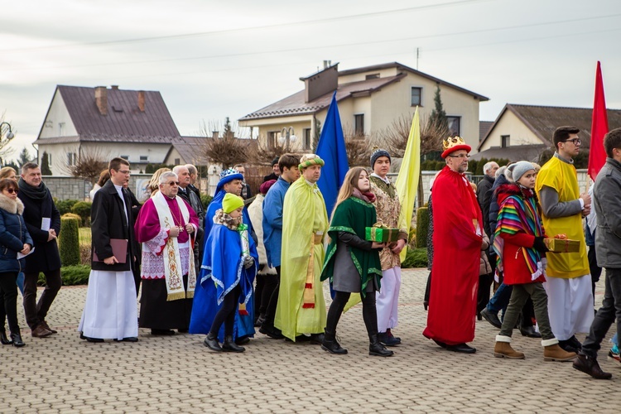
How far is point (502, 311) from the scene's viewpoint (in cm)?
1045

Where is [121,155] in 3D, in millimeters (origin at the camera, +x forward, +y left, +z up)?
(68188, 15917, 4354)

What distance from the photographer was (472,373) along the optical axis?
7.07 meters

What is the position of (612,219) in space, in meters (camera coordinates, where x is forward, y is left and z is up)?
(6.68, -2.49, -0.11)

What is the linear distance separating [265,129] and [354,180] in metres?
46.8

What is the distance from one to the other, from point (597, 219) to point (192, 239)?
4620 millimetres

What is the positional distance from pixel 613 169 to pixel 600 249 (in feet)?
2.25

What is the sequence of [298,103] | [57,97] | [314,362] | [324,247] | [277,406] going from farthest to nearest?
1. [57,97]
2. [298,103]
3. [324,247]
4. [314,362]
5. [277,406]

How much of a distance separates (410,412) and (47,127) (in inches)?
2812

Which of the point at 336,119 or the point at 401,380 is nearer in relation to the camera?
the point at 401,380

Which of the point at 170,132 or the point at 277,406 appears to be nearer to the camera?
the point at 277,406

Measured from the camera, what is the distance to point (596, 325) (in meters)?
6.76

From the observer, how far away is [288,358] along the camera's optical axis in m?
7.82

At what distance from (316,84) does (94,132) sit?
77.2ft

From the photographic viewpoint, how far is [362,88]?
173ft

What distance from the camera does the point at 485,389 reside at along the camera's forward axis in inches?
253

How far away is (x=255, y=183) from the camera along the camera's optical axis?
3038 centimetres

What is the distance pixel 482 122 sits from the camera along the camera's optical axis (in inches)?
2874

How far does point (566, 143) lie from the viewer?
789cm

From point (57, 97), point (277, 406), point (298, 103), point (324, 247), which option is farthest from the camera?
point (57, 97)

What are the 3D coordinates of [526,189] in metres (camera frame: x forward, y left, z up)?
(7.81, -2.08, 0.17)

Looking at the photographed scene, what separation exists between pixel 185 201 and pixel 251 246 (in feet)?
5.00
